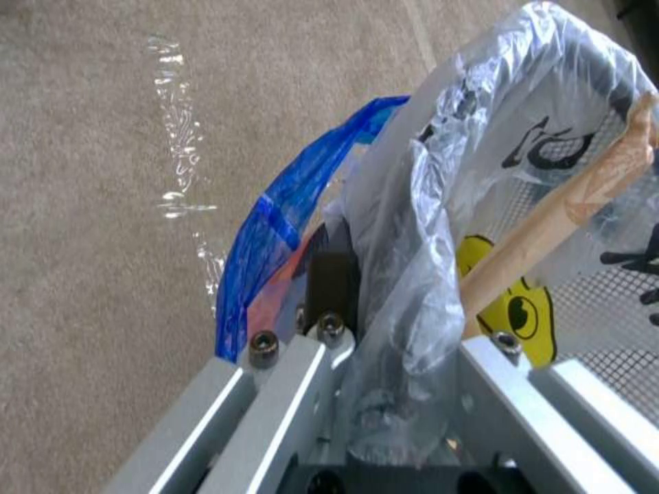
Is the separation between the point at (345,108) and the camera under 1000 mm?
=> yes
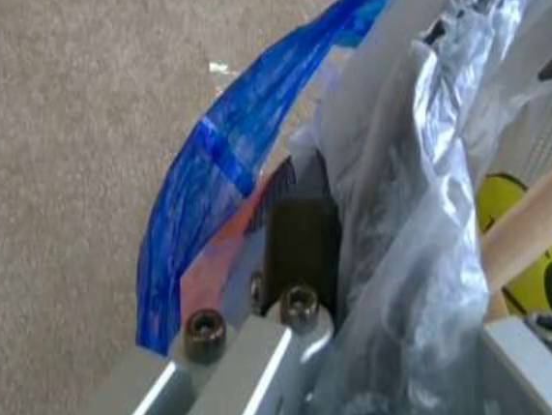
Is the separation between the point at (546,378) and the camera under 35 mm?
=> no
